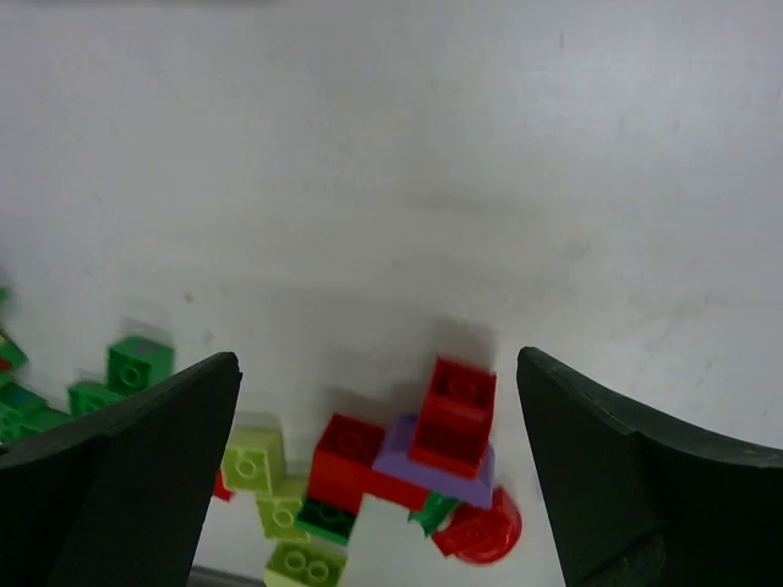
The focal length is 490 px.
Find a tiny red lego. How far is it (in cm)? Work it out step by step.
Pixel: (458, 410)
Edge pixels: (423, 408), (489, 429)
Apparent span = √((489 - 423)² + (429 - 408)²) = 69 px
Physical span ≈ 3.2 cm
Depth = focal length × physical span / apparent span = 490 × 3.2 / 69 = 22.7 cm
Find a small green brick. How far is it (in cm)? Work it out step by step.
Pixel: (253, 461)
Edge pixels: (253, 428), (253, 491)
Apparent span = 491 - 428 = 63 px
Physical span ≈ 3.7 cm
Depth = focal length × physical span / apparent span = 490 × 3.7 / 63 = 28.8 cm
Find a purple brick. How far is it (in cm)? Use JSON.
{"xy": [393, 461], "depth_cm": 24.2}
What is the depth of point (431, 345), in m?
0.268
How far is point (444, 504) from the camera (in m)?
0.281
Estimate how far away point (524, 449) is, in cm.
27.4
